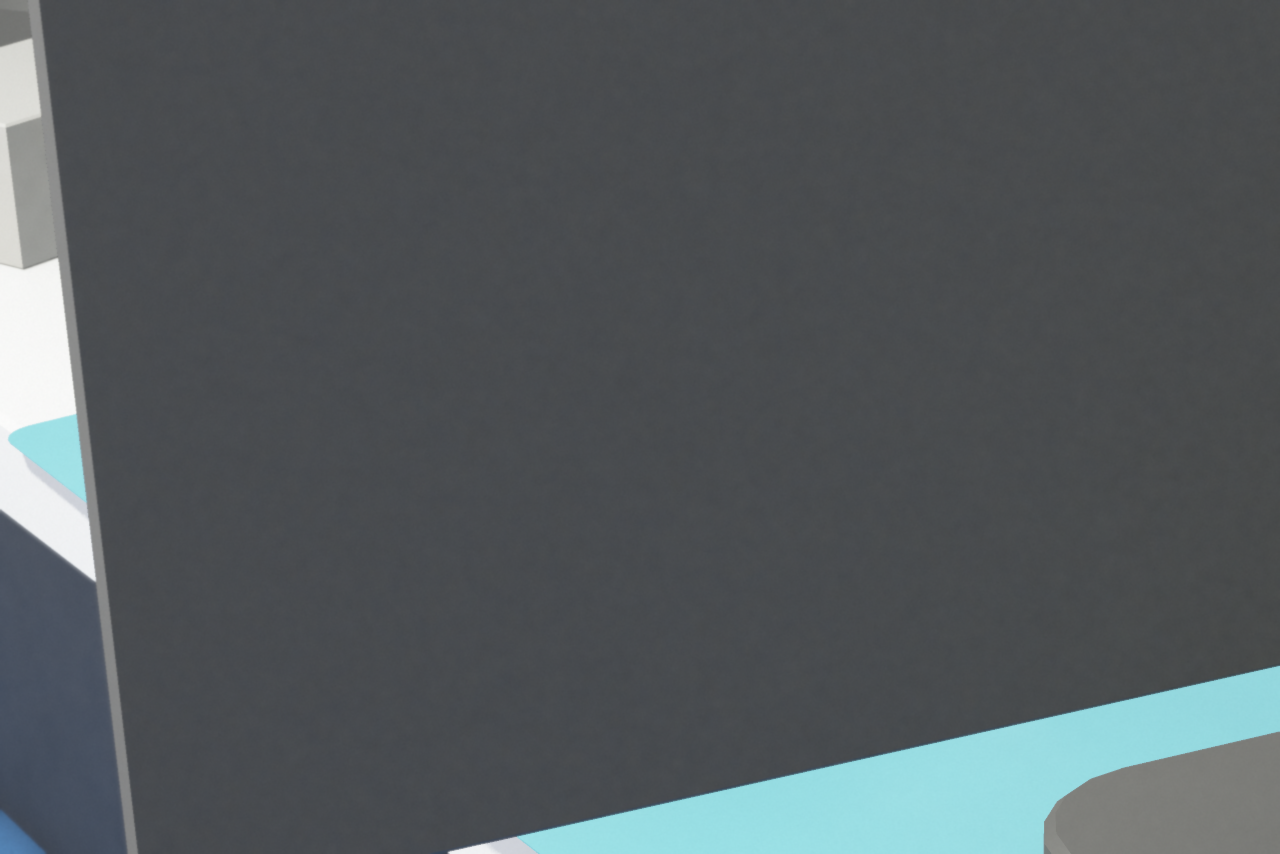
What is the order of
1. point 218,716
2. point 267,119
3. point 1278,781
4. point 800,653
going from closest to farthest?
1. point 267,119
2. point 218,716
3. point 800,653
4. point 1278,781

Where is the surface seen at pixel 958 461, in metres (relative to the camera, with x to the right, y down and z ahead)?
(0.043, 0.005, 0.418)

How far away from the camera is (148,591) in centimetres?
38.1

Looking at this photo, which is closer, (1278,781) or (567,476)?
(567,476)

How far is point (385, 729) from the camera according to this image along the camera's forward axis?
39.9 cm

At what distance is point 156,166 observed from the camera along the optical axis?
363 millimetres

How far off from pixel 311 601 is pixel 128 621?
2.3cm

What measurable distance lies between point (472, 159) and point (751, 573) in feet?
0.24

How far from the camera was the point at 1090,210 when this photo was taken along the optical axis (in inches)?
16.23

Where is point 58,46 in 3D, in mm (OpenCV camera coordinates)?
(-67, -44, 354)

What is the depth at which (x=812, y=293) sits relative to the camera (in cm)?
40.1

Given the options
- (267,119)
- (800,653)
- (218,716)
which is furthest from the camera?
(800,653)

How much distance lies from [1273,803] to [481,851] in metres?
0.16

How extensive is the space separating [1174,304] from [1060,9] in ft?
0.15

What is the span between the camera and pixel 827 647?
420 mm

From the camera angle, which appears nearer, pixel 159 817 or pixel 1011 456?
pixel 159 817

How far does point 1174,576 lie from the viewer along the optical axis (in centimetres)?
43.8

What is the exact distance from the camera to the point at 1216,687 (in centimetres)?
60.7

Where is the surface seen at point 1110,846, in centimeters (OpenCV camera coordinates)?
(8.1, 7.3, 53.1)

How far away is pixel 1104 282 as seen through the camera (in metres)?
0.42

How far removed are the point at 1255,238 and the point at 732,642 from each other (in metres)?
0.09

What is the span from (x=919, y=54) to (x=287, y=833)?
5.12 inches
